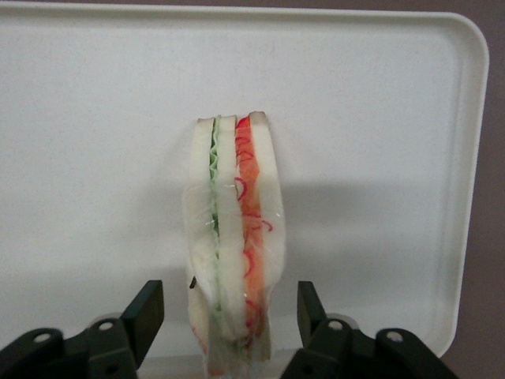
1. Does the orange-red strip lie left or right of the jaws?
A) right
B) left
A
